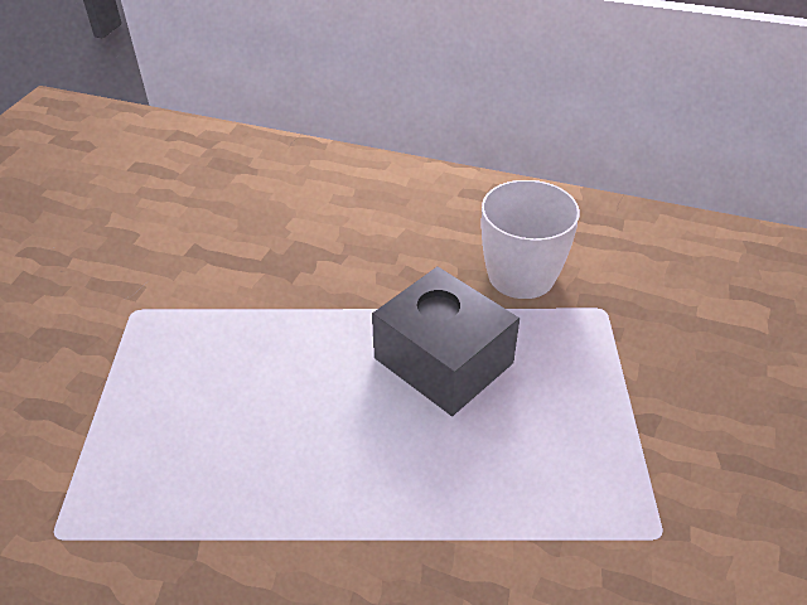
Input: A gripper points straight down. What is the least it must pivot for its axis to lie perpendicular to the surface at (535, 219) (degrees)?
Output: 82
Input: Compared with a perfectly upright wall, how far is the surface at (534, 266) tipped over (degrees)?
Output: 7
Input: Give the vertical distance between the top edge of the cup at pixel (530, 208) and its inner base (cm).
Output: 7.6
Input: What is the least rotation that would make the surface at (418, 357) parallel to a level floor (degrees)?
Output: 90
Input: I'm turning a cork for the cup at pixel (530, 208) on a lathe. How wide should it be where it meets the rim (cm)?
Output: 8.3
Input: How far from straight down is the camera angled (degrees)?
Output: 45
